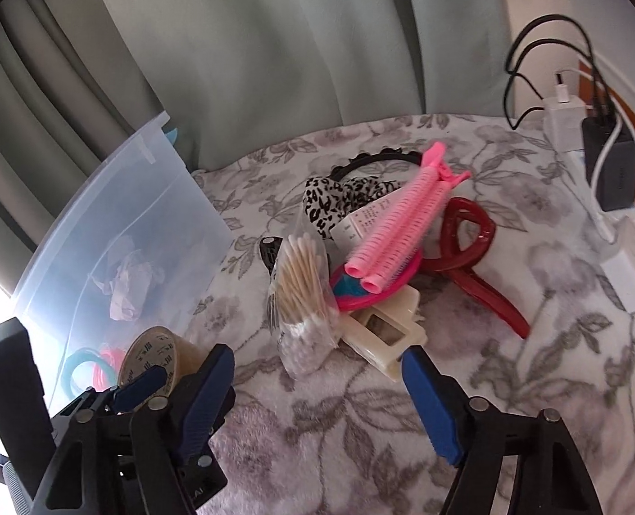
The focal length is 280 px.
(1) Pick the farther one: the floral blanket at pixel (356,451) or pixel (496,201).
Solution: Pixel (496,201) is deeper.
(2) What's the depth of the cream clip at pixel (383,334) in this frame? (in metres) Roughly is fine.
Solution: The camera is 0.16 m from the cream clip at pixel (383,334).
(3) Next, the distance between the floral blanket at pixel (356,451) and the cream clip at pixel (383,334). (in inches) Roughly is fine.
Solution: Somewhere around 3 in.
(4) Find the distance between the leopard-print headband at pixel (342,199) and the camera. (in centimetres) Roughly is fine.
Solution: It's roughly 22 cm from the lens.
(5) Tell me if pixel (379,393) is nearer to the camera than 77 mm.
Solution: no
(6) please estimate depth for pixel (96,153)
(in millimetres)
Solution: I'd estimate 368 mm.
